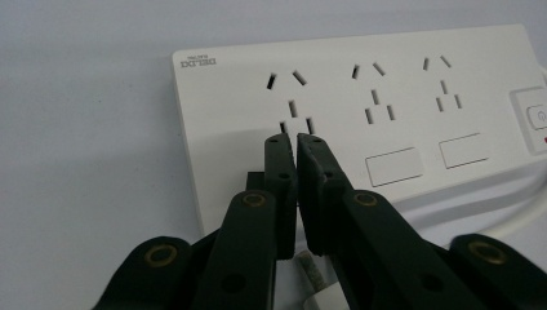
measured depth of pixel (461, 231): 16.8 centimetres.
pixel (203, 18) range from camera: 15.3 centimetres.
pixel (440, 116) camera range: 14.7 centimetres.
distance from camera to pixel (508, 220): 15.7 centimetres.
